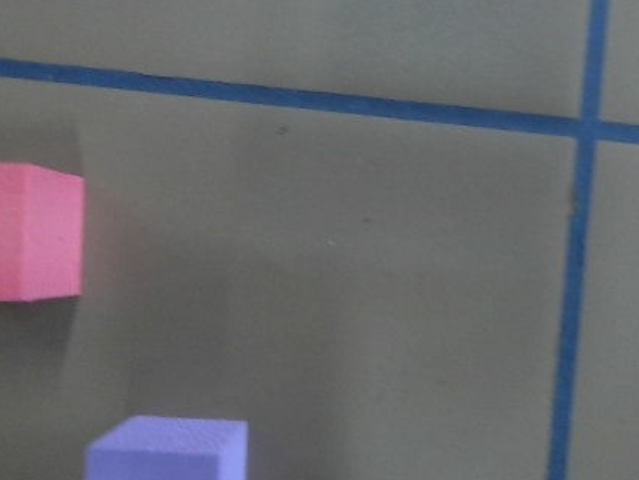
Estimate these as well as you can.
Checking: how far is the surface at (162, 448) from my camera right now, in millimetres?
About 320 millimetres.
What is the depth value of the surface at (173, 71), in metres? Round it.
About 0.38 metres.
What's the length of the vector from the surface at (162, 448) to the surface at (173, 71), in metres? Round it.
About 0.19 metres.
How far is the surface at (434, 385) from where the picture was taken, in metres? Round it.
About 0.36 metres.
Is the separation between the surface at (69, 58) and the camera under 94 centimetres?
Yes.
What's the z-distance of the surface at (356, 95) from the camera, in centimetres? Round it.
About 37 centimetres.
